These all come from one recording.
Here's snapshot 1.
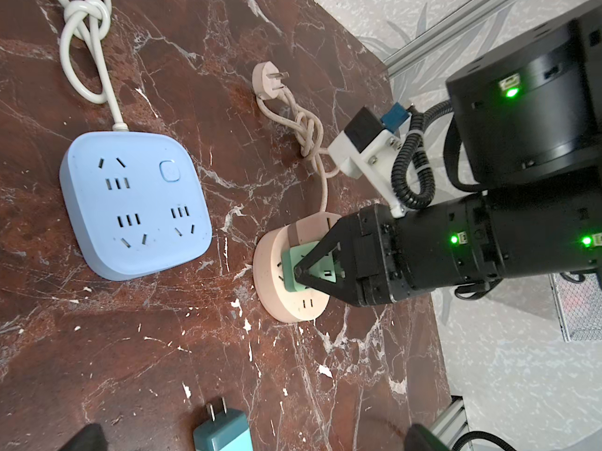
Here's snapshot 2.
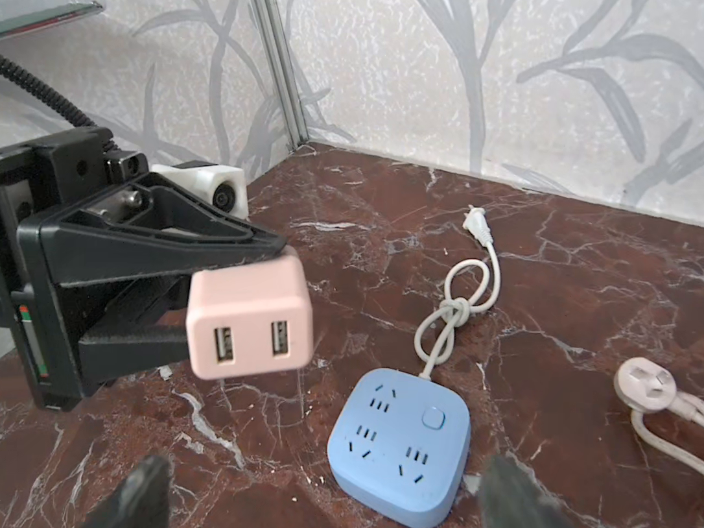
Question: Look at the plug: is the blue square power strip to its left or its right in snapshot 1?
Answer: left

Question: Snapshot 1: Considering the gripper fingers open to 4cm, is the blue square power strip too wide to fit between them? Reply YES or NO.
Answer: YES

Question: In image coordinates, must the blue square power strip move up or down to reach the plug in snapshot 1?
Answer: down

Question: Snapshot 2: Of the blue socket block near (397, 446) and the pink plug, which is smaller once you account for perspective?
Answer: pink plug

